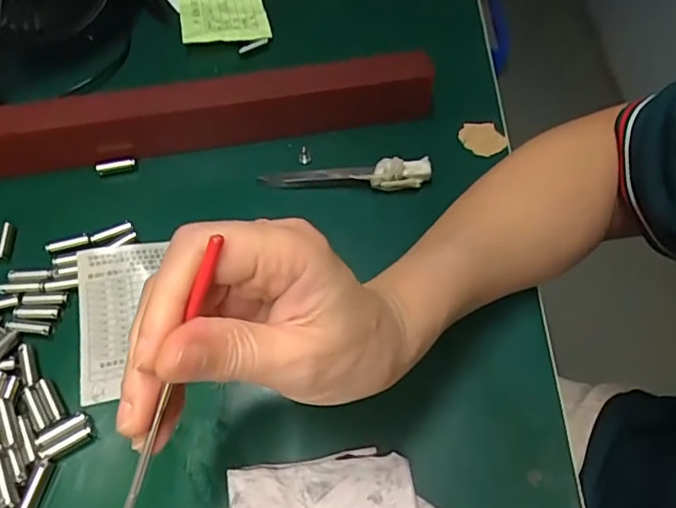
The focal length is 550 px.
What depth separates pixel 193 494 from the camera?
26.1cm

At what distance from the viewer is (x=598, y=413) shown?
45.9 cm

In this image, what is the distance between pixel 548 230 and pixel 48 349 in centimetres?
27.1

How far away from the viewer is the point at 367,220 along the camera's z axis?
0.356 meters

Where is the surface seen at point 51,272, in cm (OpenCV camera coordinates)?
(-16.3, 1.0, 31.5)

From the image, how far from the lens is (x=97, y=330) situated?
30.3cm

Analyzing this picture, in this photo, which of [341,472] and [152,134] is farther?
[152,134]

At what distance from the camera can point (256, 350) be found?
0.565ft

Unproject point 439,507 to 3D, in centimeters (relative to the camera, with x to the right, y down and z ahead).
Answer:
(4.7, 11.8, 25.7)

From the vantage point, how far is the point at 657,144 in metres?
0.265

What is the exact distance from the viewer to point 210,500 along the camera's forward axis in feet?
0.855

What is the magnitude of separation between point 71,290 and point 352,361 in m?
0.197

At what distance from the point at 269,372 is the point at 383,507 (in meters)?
0.119

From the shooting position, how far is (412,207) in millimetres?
354

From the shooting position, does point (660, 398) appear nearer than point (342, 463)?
No

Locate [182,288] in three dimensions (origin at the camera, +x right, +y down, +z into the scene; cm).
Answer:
(-4.6, 1.0, 16.2)

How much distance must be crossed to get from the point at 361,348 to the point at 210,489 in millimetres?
124

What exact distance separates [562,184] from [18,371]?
0.988ft

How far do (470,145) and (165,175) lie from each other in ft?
0.666

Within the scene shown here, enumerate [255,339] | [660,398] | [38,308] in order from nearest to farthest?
[255,339]
[38,308]
[660,398]

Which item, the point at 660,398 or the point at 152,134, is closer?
the point at 152,134

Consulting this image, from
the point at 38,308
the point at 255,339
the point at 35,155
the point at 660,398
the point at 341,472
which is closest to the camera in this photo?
the point at 255,339

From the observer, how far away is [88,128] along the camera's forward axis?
1.115 ft
